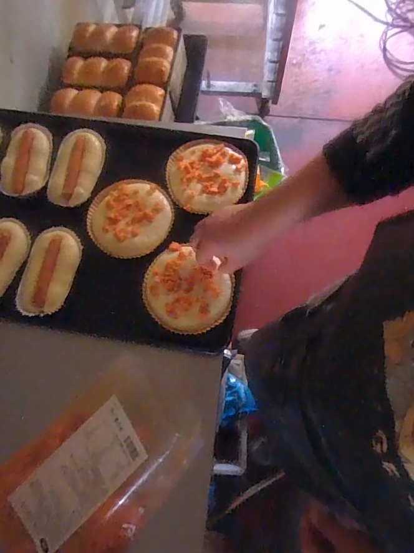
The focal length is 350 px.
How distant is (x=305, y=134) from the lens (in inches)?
68.75

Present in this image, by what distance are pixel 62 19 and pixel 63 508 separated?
1.304 m

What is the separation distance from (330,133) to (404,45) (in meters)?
0.723

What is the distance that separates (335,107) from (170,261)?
5.275 feet

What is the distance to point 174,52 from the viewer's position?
101.1 cm

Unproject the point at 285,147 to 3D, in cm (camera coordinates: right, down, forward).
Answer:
(39.5, -64.9, 176.0)

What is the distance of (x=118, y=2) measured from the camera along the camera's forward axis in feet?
4.334

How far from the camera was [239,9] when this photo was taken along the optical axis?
198.6 centimetres

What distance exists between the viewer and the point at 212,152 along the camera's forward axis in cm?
64.7

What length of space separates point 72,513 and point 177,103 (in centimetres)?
98.9

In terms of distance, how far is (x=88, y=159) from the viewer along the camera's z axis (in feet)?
2.151

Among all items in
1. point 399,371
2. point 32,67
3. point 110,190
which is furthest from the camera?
point 32,67

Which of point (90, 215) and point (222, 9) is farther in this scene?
point (222, 9)

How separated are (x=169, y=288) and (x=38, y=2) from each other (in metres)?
1.024

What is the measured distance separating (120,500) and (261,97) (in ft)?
5.744

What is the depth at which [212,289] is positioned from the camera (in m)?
0.577

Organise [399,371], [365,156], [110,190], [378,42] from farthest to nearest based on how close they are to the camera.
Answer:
[378,42] > [110,190] > [365,156] > [399,371]

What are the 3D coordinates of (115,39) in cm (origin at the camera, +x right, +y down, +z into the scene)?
(-26.8, -68.9, 101.6)

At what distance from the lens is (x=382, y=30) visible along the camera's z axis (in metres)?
1.946

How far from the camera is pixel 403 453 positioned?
0.239 metres

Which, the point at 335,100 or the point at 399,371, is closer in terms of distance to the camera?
the point at 399,371

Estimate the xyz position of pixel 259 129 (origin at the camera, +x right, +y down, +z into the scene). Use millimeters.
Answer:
(185, -523, 1242)

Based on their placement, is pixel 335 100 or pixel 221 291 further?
pixel 335 100
